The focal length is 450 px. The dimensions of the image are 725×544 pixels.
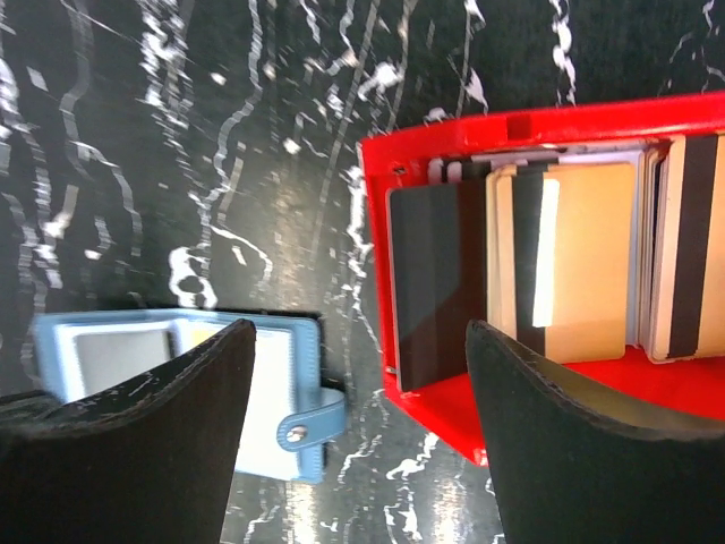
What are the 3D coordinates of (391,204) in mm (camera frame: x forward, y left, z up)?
(168, -9, 27)

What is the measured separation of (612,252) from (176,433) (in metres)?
0.177

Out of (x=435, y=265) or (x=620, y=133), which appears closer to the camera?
(x=620, y=133)

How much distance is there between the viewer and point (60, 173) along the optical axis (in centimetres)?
24.4

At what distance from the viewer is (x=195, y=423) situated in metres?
0.097

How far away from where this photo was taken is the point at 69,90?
0.231 meters

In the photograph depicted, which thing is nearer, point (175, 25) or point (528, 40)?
point (528, 40)

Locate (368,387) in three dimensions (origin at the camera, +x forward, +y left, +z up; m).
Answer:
(0.248, -0.001, -0.061)

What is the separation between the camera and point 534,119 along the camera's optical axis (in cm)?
12.7

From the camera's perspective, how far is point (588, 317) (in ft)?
0.636

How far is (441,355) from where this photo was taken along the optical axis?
0.192 m

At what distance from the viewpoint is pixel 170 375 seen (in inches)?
3.81

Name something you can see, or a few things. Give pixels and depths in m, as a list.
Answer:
- dark grey card [437, 283]: 0.184 m
- tan card [572, 261]: 0.188 m
- red tray [378, 228]: 0.188 m
- holder [279, 385]: 0.243 m

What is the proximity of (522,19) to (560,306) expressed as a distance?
12.5 centimetres

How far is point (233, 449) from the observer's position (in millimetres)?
125

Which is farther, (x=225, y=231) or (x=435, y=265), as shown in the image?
(x=225, y=231)

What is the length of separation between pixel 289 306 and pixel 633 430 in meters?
0.199

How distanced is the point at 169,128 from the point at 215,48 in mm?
47
